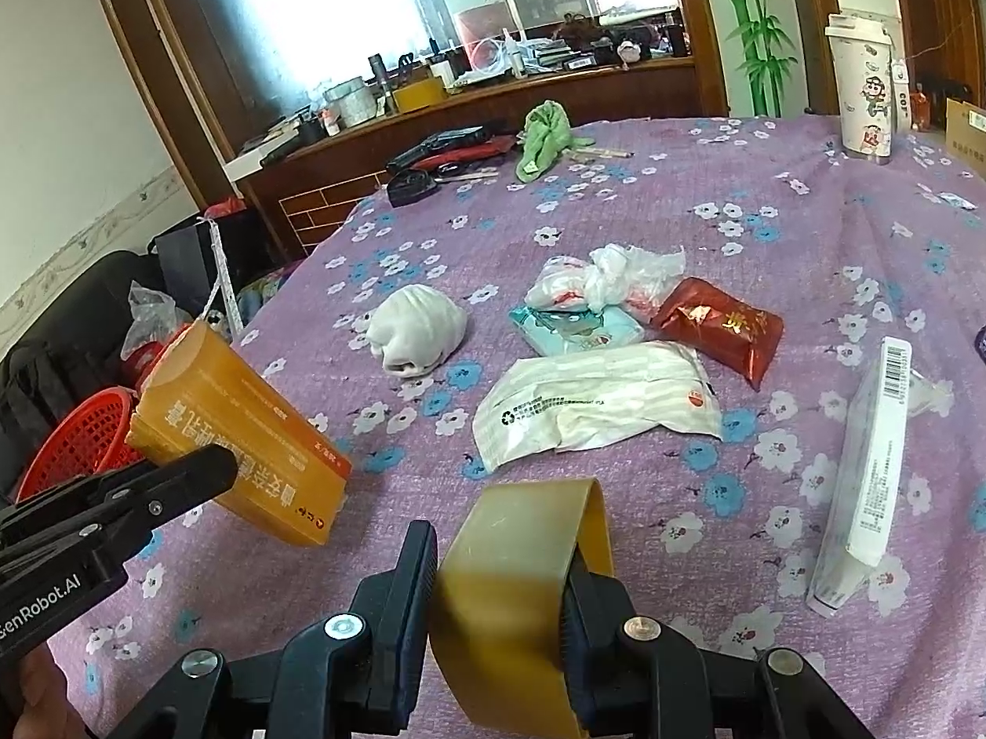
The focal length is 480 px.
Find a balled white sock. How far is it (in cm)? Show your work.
Position in the image: (416, 329)
Endpoints: (388, 297), (443, 362)
Size in pixels = √((443 − 388)² + (362 − 297)²) = 85 px
True size ≈ 5.5 cm
Distance from the camera = focal length × true size ÷ size in pixels = 480 × 5.5 ÷ 85 = 31.1 cm
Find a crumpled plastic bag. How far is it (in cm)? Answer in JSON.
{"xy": [605, 277], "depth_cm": 25.9}
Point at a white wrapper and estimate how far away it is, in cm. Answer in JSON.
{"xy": [597, 402], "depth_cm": 22.3}
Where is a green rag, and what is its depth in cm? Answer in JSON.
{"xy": [541, 140], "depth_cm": 54.6}
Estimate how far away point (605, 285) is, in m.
0.26
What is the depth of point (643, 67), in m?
0.66
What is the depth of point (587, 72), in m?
0.68
